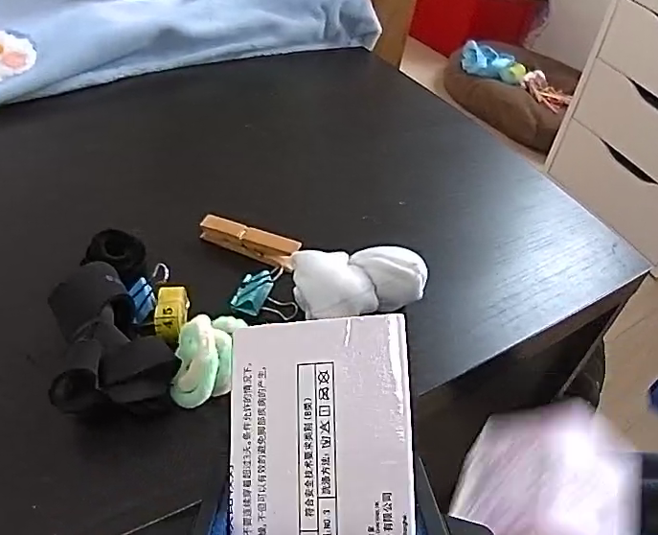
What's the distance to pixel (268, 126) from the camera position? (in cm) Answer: 45.9 centimeters
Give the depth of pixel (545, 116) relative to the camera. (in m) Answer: 1.322 meters
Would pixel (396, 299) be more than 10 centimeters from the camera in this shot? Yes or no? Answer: Yes
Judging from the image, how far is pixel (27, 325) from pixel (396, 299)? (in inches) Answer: 7.7 inches
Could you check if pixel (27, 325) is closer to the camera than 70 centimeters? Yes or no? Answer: Yes
